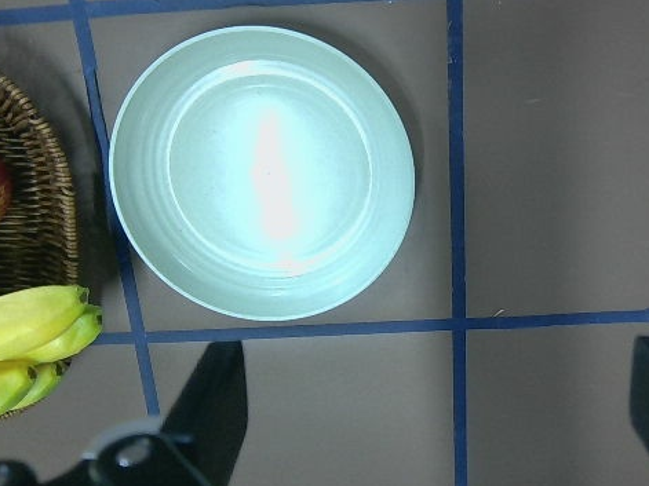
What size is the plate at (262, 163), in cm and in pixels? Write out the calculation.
Actual span: about 19.4 cm
Edge pixels: (109, 173), (414, 173)
Span in the image = 414 - 109 = 305 px
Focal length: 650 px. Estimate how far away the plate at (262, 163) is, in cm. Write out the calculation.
Depth = focal length * actual span / span in the image = 650 * 19.4 / 305 = 41.3 cm
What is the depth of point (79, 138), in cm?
43.1
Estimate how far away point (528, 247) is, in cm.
45.4
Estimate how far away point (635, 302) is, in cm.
46.8
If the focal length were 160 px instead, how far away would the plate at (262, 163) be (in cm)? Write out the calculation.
Depth = focal length * actual span / span in the image = 160 * 19.4 / 305 = 10.2 cm
